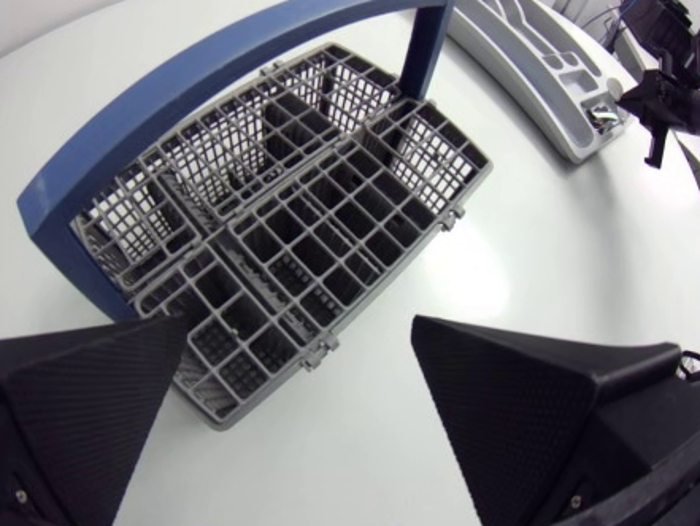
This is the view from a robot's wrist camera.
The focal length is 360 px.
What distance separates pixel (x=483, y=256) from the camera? ~13 inches
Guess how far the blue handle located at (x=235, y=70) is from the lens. ~3 inches
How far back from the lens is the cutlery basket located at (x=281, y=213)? ~7 inches
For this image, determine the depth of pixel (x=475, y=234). ~13 inches
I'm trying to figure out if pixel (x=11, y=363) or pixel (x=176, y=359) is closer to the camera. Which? pixel (x=11, y=363)
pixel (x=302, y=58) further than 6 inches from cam yes
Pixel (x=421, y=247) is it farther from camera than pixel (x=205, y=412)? yes
